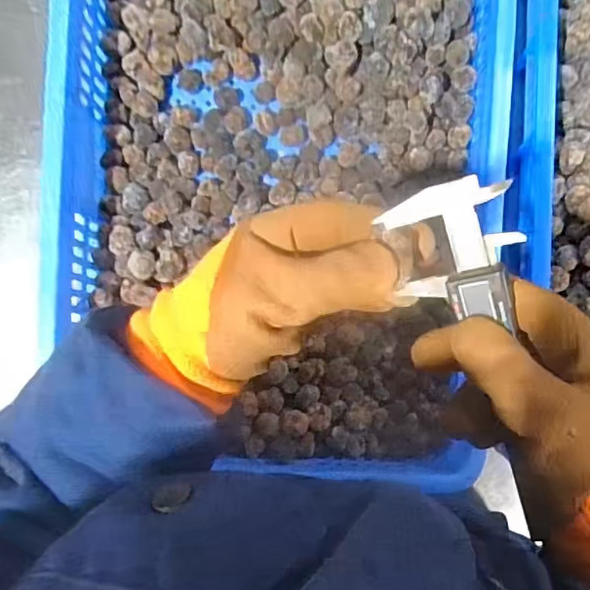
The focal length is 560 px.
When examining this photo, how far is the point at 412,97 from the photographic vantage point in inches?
22.88

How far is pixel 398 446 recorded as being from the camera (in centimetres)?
56.7

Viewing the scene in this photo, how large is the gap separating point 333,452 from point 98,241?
0.317 m

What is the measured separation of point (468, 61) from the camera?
589 millimetres

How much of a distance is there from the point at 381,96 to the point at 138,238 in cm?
28.1

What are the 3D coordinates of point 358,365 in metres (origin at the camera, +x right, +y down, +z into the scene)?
(0.067, 0.075, 0.564)

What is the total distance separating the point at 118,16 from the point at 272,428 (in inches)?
17.23

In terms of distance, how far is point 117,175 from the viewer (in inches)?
23.81

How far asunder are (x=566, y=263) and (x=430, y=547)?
0.430m

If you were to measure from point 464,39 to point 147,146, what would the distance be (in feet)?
1.096

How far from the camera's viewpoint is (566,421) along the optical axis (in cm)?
24.2

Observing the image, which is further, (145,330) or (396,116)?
(396,116)

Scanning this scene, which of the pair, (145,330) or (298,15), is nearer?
(145,330)

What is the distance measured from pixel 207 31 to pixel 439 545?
54.8cm

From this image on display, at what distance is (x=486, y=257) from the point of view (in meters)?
0.277

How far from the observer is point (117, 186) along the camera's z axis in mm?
601

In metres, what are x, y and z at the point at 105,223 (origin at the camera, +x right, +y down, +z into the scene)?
(-0.185, -0.065, 0.609)

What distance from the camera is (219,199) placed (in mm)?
603

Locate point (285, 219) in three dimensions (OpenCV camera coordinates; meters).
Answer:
(-0.003, -0.038, 0.319)

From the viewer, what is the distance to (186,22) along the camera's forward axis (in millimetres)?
603
